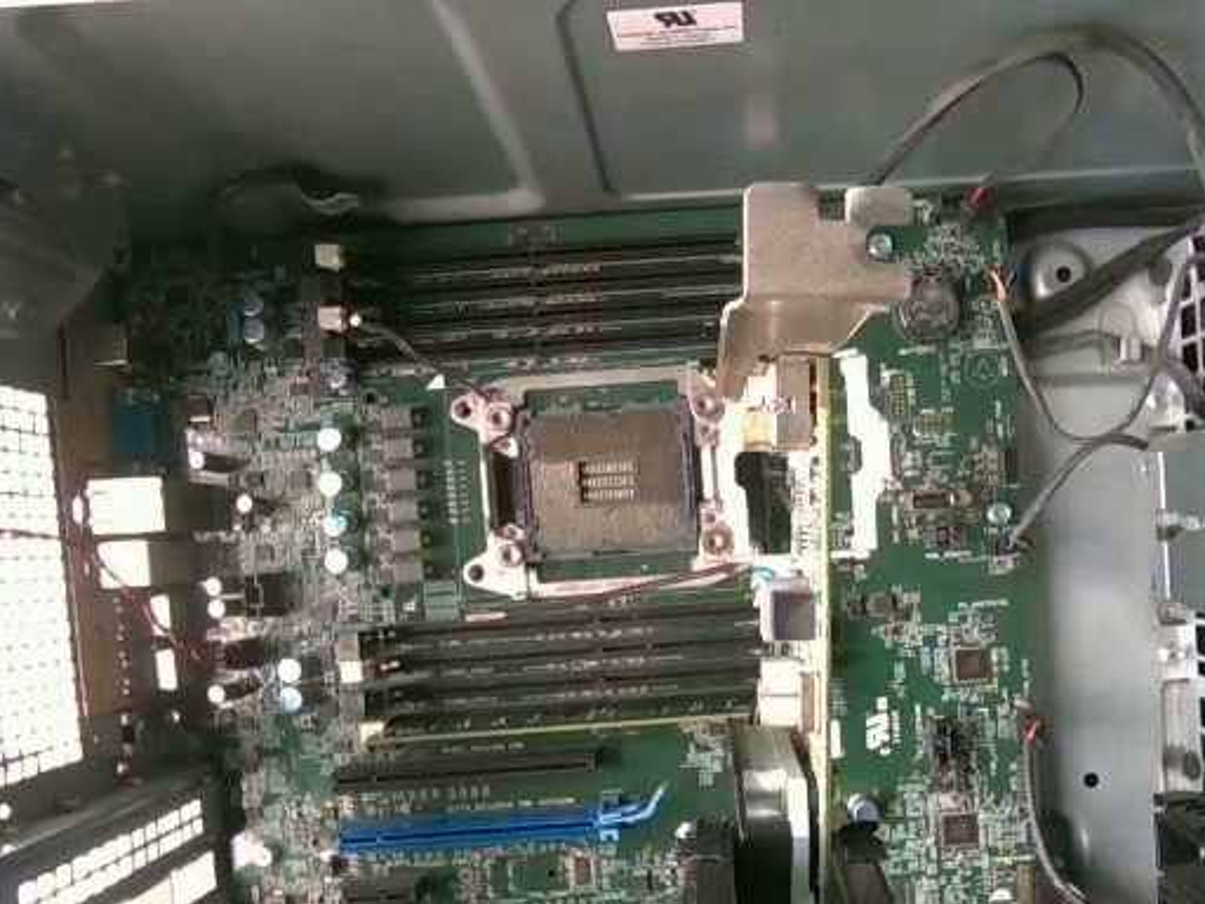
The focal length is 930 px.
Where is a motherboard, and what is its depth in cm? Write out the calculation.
Location: (516, 577)
Edges: (197, 640), (1025, 569)
Size in the image = √((1025 − 197)² + (640 − 569)²) = 831 px
Actual size ≈ 28.8 cm
Distance = focal length × actual size ÷ size in the image = 930 × 28.8 ÷ 831 = 32.2 cm
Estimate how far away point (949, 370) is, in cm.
32.1
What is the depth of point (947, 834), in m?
0.326
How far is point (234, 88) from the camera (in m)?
0.225
